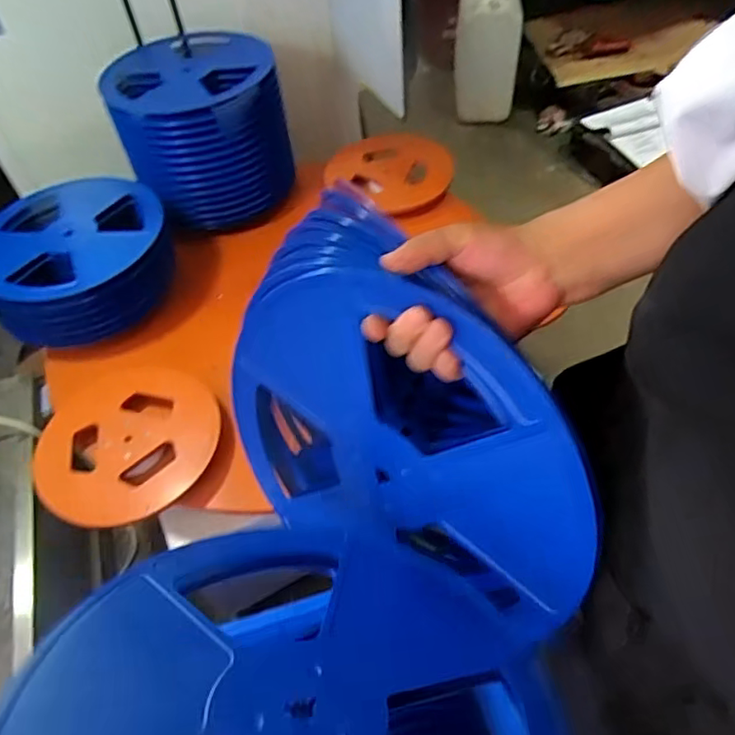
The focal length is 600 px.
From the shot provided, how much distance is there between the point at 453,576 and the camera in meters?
0.449

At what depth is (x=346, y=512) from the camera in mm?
517

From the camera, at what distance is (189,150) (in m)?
1.127

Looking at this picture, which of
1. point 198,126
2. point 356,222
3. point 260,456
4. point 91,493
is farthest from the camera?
point 198,126

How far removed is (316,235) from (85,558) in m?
1.080

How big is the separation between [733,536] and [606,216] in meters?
0.220

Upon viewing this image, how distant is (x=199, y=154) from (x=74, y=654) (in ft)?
3.202

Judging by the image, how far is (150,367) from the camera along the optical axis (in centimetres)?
100.1

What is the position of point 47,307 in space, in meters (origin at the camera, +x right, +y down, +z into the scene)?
(-0.514, -0.095, 0.968)

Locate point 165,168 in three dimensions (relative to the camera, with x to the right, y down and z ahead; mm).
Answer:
(-379, -372, 1136)

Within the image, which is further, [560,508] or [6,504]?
[6,504]

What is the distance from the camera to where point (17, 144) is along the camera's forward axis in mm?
1349

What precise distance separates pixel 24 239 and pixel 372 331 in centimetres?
89.7

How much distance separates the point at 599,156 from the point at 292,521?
76.19 inches

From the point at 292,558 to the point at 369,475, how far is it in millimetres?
88

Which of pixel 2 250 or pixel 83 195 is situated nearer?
pixel 2 250

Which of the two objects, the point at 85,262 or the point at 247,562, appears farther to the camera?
the point at 85,262

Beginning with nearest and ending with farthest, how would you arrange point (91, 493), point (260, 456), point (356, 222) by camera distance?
point (356, 222) < point (260, 456) < point (91, 493)

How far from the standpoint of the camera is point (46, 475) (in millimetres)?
863

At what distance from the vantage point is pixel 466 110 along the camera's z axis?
2.384 m

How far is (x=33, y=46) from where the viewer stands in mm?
1241

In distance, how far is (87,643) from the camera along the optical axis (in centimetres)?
36.8

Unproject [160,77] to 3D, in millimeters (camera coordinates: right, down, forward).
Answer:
(-405, -565, 1189)
